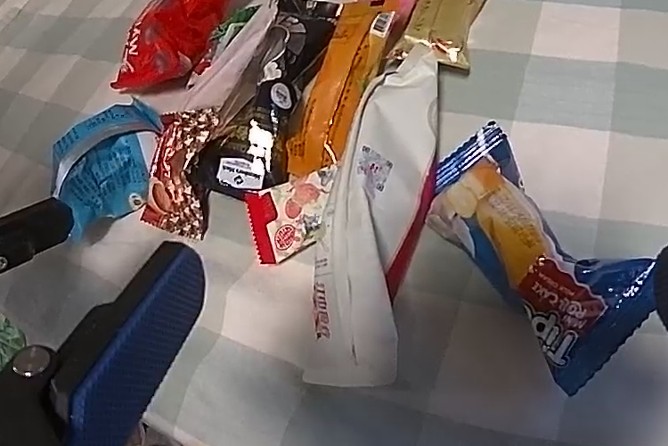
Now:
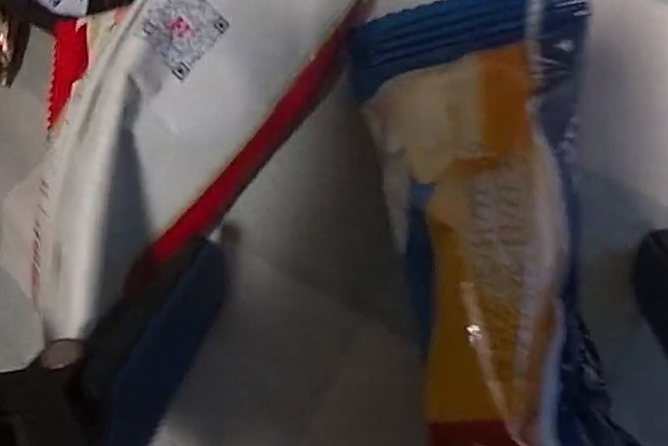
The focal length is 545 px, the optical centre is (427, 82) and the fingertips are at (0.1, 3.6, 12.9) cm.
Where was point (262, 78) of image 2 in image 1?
[411, 186]
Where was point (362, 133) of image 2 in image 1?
[440, 218]
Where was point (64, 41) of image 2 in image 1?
[253, 203]
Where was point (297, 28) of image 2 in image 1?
[417, 162]
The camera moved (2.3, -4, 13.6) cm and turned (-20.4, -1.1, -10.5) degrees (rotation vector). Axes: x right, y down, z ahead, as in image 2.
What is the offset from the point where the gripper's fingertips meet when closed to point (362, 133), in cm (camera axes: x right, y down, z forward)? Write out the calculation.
In image 1: (440, 218)
Lens distortion: small
Corrected for the turn = (440, 218) rotated by (20.4, 1.1, 10.5) degrees = (443, 23)
Shift in y = 23 - 133 = -110 px
Pixels from centre = 23 - 82 = -59 px
Depth = (focal length * move down - pixels from centre * move ahead) / shift = (545 * (-4) - (-59) * 13.6) / (-110) = (-2180 - (-802.4)) / (-110) = -1377.6 / (-110) = 12.5 cm
Right of the camera = (x - centre x) * depth / focal length = (362 - 427) * 12.5 / 545 = -1.5 cm
Down from the camera = (y - centre y) * depth / focal length = (133 - 82) * 12.5 / 545 = 1.2 cm
Offset = (right, down, depth) - fingertips = (-1.5, 1.2, 12.5) - (0.1, 3.6, 12.9) = (-1.6, -2.4, -0.4) cm
Would the fingertips close on that exact spot? no
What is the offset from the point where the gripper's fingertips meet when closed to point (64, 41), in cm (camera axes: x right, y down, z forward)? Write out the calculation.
In image 1: (253, 203)
Lens distortion: too large to triangulate
Depth by eye ~ 13.9 cm
Right of the camera ~ -11.1 cm
Down from the camera ~ -1.2 cm
Offset = (right, down, depth) - fingertips = (-11.1, -1.2, 13.9) - (0.1, 3.6, 12.9) = (-11.2, -4.8, 1.0) cm
Would the fingertips close on that exact spot? no
